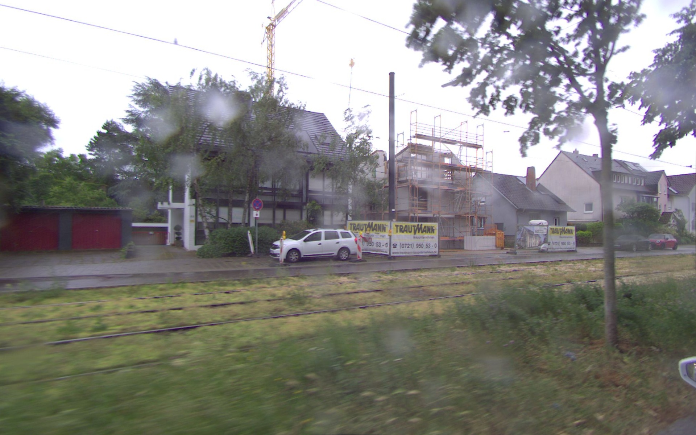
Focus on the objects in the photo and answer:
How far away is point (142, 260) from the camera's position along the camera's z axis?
51.5 feet

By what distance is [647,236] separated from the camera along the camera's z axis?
33.0 m

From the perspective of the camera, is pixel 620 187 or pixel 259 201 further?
pixel 620 187

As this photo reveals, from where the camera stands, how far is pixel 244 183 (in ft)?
67.0

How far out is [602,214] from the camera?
45184 mm

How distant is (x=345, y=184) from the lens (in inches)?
952

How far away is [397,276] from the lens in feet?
36.9

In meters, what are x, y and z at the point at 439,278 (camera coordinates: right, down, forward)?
(2.74, 1.73, 10.98)

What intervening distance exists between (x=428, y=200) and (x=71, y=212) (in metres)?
25.8

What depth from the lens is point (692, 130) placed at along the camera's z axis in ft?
24.8

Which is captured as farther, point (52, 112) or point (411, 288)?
point (52, 112)

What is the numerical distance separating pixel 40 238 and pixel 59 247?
1012 mm

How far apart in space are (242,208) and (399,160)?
14.9 m

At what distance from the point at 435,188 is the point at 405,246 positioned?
1432 centimetres

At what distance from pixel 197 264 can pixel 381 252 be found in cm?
988

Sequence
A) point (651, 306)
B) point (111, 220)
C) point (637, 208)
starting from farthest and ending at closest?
1. point (637, 208)
2. point (111, 220)
3. point (651, 306)

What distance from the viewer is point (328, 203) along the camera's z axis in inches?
1057

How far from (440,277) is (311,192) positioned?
16478 mm

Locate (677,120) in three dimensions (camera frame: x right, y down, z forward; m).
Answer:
(6.78, -1.98, 7.40)

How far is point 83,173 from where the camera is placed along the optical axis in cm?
4770

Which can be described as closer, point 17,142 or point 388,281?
point 388,281

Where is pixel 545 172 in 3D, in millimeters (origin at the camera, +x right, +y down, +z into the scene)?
(27636, -6524, 50566)

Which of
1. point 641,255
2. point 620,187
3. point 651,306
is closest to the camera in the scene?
point 651,306
